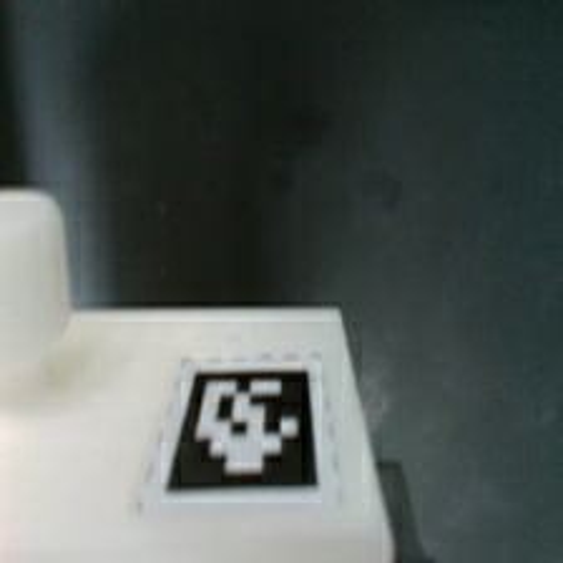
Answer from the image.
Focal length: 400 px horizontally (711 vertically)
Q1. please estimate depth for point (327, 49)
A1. 119 millimetres

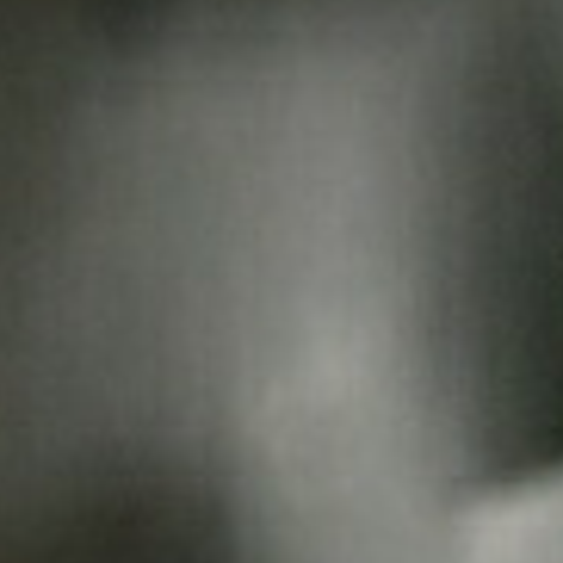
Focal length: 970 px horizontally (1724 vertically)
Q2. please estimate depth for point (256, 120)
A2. 80 millimetres

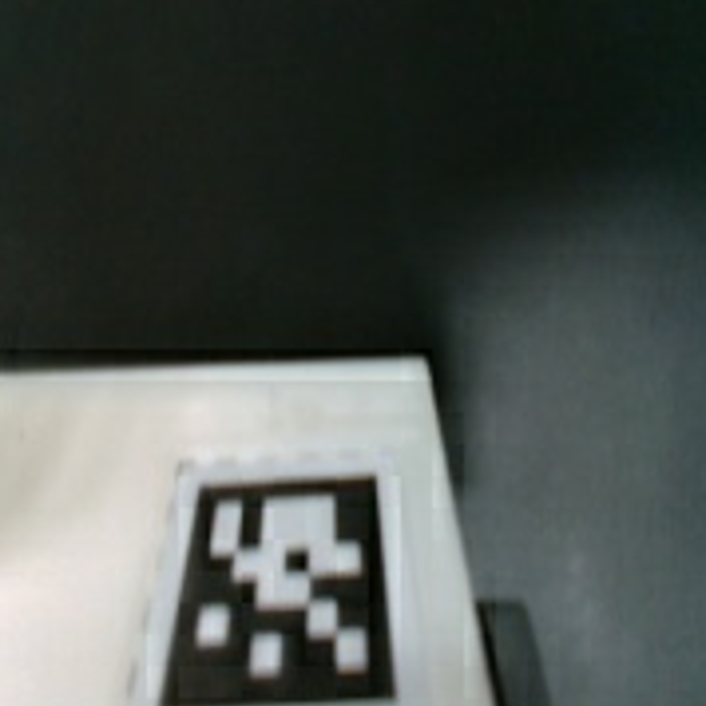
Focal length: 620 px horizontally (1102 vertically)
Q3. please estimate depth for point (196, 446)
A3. 75 millimetres

